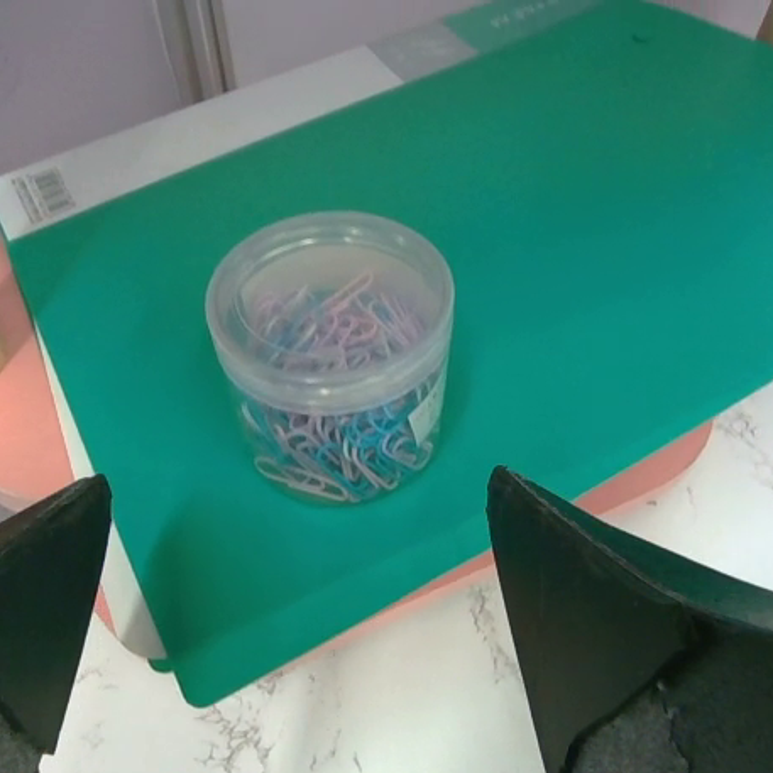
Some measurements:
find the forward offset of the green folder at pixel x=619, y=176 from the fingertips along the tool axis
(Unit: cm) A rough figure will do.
14 centimeters.
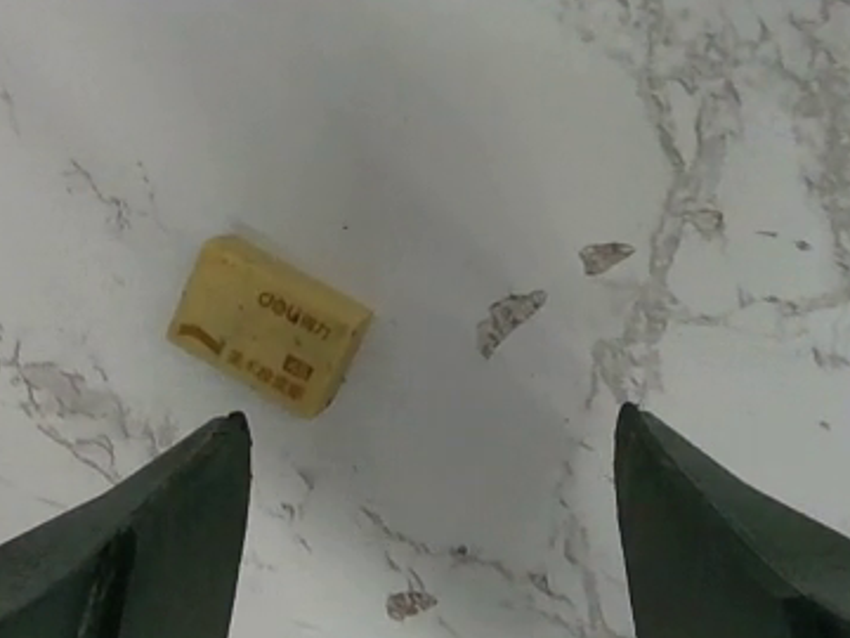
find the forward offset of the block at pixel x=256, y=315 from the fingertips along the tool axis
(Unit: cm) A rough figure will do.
3 centimeters.
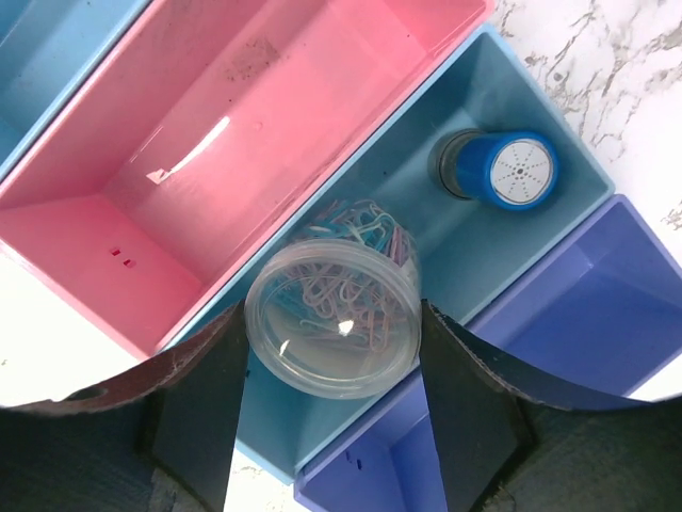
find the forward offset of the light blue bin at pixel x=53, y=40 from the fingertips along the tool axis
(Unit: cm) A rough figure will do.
11 centimeters.
